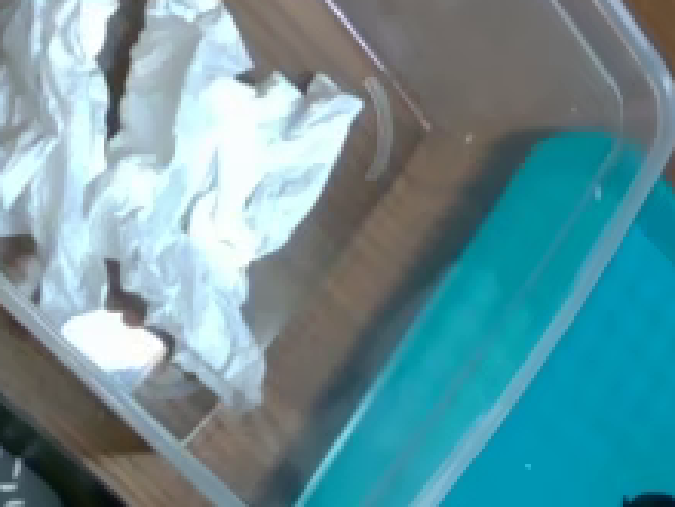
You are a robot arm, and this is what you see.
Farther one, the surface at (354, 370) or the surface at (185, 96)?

The surface at (354, 370).

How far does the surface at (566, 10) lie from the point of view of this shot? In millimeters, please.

Roughly 312 millimeters.

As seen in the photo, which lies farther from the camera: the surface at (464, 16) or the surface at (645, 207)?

The surface at (645, 207).

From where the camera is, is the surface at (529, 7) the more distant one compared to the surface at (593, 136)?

No.

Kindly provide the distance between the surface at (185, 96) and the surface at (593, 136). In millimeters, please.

Roughly 189 millimeters.

